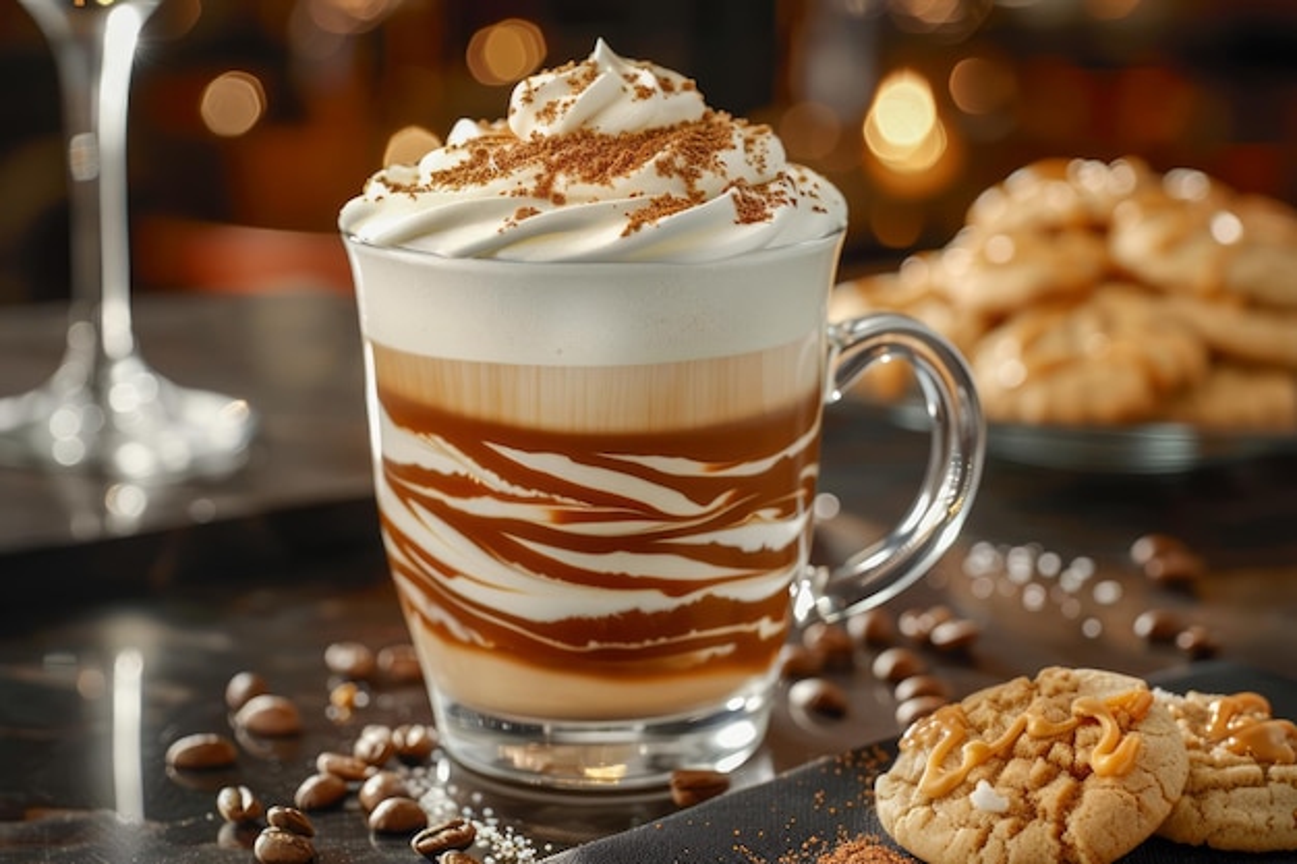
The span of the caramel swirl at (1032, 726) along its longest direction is 4.3 cm.
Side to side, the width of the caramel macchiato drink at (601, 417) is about 11.2 cm.
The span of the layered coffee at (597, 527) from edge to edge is 7.8 cm.
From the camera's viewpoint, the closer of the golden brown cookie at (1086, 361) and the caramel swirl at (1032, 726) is the caramel swirl.
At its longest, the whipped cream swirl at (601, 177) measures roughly 8.7 cm.
